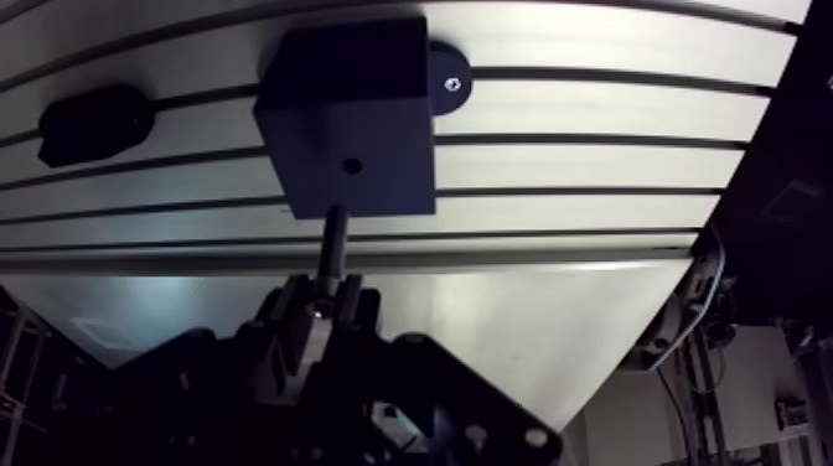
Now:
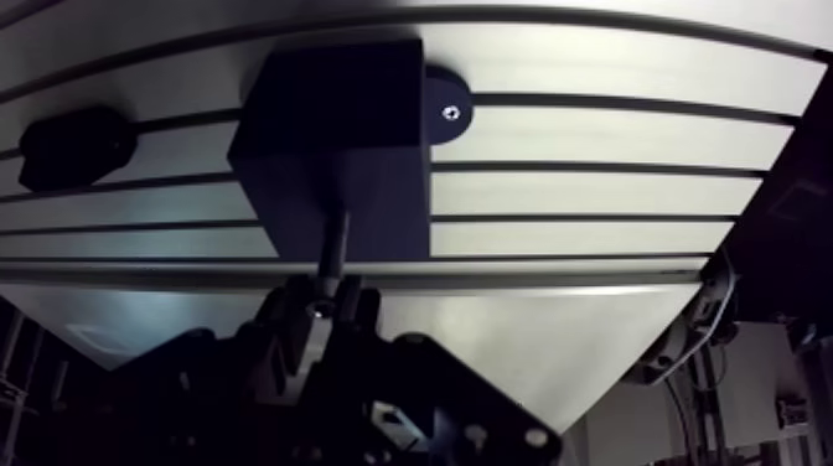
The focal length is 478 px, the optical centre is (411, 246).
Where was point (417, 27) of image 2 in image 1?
[421, 6]
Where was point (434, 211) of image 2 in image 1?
[437, 183]
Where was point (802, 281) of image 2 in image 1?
[797, 283]
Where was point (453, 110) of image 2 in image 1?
[454, 82]
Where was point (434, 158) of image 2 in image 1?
[436, 130]
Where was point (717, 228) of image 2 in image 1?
[704, 202]
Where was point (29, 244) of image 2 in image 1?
[37, 232]
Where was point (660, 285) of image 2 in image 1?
[652, 260]
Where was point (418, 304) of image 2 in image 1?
[419, 282]
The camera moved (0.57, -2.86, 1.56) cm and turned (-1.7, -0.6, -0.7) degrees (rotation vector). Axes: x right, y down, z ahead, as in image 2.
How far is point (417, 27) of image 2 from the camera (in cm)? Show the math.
In image 1: (421, 6)
Lens distortion: too large to triangulate
Depth ≈ 19.6 cm
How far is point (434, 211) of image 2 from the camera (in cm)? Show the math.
In image 1: (437, 183)
Lens distortion: small
Without the rotation = (437, 183) rotated by (1.7, 0.6, 0.7) degrees = (443, 169)
Parallax in y = 169 - 211 = -42 px
Pixels from centre = 169 - 246 = -77 px
Depth = (focal length × move down - pixels from centre × move ahead) / parallax = (478 × (-2.86) - (-77) × 1.56) / (-42) = (-1367.08 - (-120.12)) / (-42) = -1246.96 / (-42) = 29.7 cm
